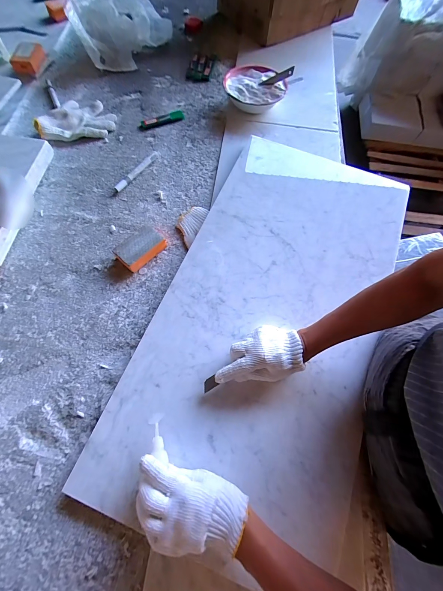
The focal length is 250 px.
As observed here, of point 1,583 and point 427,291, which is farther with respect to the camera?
point 1,583

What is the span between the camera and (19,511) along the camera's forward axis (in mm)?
376

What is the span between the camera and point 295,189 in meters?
0.576

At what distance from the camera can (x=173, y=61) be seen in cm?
79.2

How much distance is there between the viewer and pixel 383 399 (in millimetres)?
347

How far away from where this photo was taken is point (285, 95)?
657 millimetres

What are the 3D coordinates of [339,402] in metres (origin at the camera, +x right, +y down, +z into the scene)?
(0.197, 0.178, 0.423)

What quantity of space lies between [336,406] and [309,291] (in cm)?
20.7

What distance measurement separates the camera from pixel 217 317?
469 mm

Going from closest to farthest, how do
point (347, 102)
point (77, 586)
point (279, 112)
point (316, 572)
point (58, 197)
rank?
point (316, 572)
point (77, 586)
point (58, 197)
point (279, 112)
point (347, 102)

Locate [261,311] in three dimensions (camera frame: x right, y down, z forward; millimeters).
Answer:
(75, 30, 475)

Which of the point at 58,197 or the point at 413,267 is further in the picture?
the point at 58,197

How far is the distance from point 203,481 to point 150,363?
192mm

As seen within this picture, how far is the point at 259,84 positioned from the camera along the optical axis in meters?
0.668

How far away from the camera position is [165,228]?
0.567 m

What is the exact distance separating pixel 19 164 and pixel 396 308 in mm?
766

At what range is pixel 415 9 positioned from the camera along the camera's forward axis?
1.121 m

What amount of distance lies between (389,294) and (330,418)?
22.1 centimetres

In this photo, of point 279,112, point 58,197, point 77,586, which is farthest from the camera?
point 279,112

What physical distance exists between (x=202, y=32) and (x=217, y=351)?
3.502 feet

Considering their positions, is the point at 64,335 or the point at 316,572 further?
the point at 64,335

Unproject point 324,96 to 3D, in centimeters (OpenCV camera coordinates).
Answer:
(29.5, -56.6, 72.2)

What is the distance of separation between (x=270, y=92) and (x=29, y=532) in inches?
39.08
